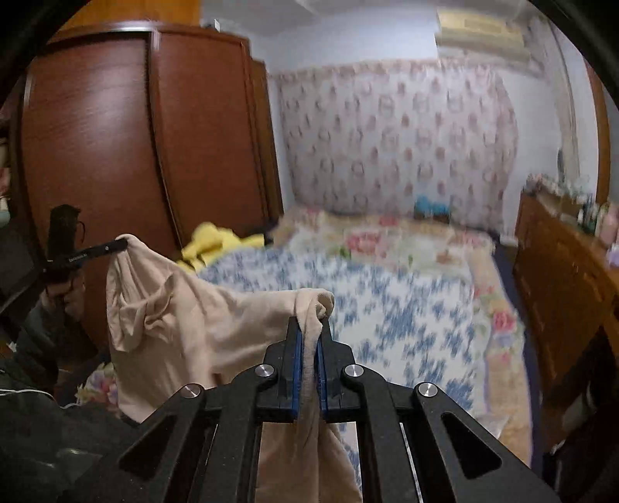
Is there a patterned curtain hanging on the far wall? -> Yes, a patterned curtain hangs on the far wall.
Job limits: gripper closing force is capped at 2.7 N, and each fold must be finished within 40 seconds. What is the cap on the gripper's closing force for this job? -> 2.7 N
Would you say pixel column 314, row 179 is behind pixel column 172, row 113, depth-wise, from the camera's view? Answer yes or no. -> yes
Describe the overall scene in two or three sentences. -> This is a bedroom with a bed covered in floral fabric, a large brown wardrobe on the left and a cluttered wooden dresser on the right. In the foreground, black gripper jaws hold a beige cloth, and a second dark device at the left holds another part of it.
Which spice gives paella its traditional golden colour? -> Saffron
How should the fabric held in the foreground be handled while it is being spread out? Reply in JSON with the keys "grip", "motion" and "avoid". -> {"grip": "pinch firmly near the edges", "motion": "move slowly and keep light tension", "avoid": "jerking or overstretching the fabric"}
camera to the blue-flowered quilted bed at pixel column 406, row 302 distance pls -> 365mm
